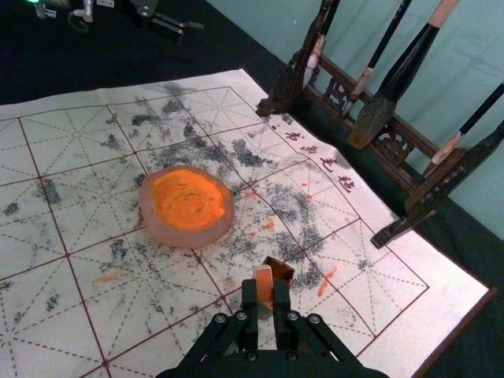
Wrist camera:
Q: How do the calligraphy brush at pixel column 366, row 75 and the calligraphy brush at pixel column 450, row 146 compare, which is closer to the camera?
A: the calligraphy brush at pixel column 450, row 146
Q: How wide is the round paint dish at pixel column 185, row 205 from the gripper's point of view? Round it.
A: about 9 centimeters
